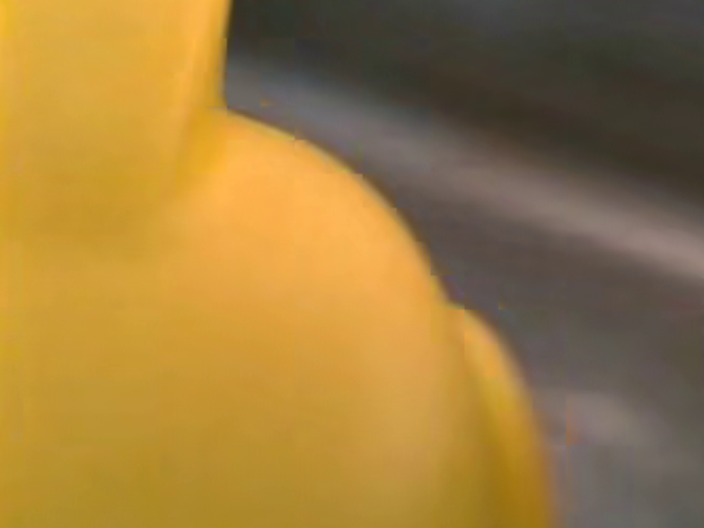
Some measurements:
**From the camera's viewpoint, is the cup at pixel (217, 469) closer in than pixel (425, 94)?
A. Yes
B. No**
A

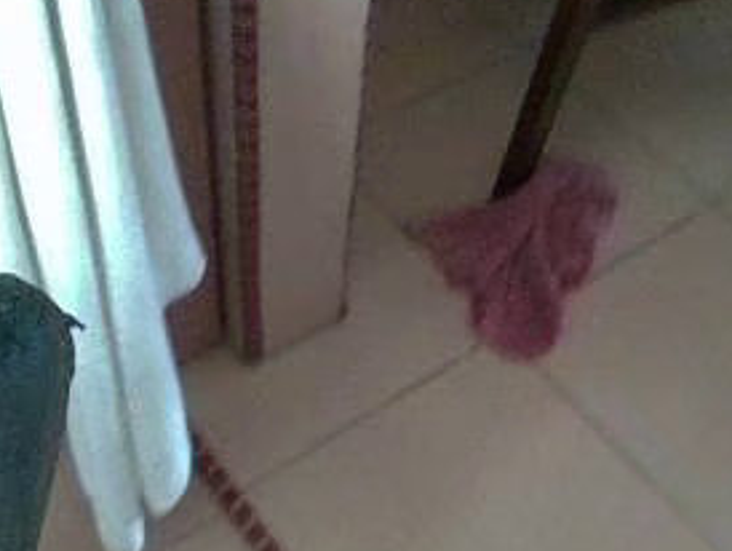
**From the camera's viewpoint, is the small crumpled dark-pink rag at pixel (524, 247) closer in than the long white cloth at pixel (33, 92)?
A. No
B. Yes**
A

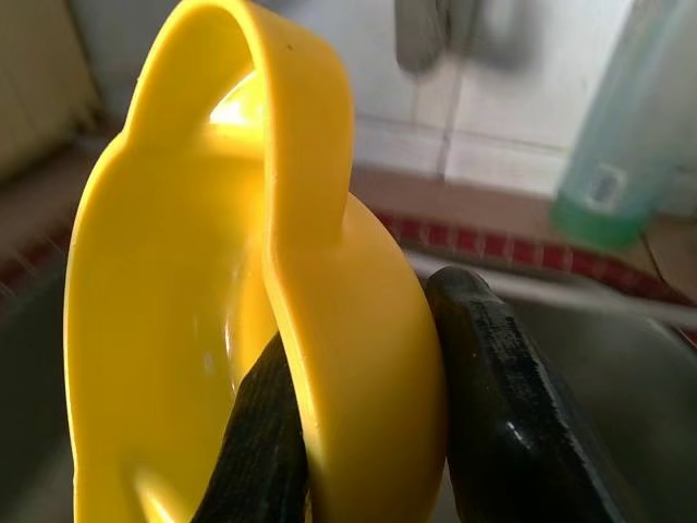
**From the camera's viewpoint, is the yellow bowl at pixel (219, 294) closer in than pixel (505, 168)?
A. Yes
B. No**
A

